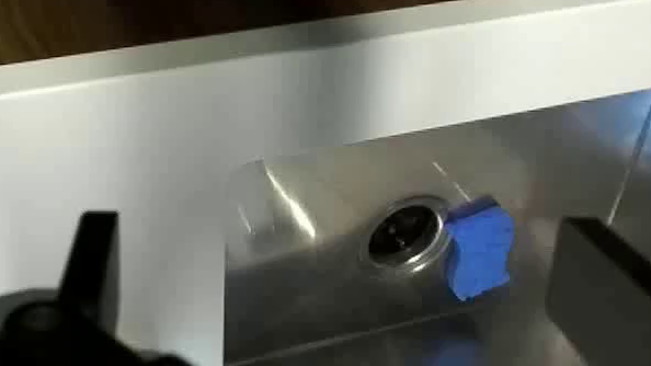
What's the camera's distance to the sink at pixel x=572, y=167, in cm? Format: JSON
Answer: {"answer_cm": 99.5}
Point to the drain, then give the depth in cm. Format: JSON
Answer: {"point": [406, 235], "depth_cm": 95.3}
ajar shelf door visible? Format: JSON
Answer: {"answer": false}
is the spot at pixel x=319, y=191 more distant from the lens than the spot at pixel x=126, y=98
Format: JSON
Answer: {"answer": true}
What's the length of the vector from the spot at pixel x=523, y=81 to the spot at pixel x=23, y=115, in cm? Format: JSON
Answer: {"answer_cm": 36.0}
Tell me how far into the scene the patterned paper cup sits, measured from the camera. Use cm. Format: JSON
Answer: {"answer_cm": null}
